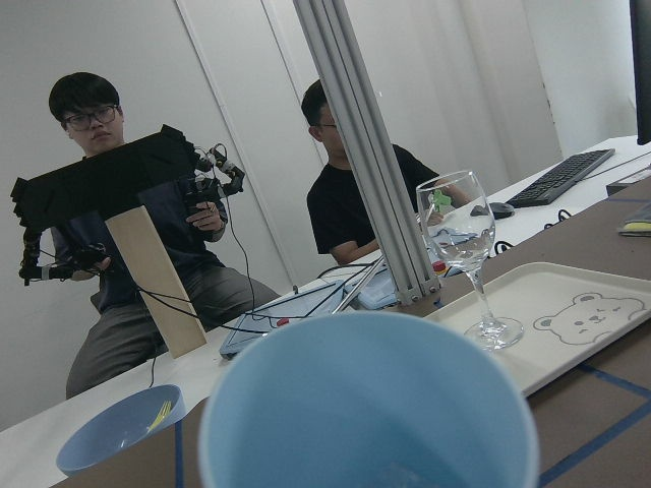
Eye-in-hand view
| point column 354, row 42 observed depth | 0.66 meters |
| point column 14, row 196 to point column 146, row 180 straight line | 0.29 meters |
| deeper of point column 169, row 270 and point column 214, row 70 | Point column 214, row 70 |
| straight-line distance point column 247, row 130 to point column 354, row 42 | 1.91 meters |
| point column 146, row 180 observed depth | 1.16 meters |
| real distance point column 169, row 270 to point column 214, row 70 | 1.54 meters |
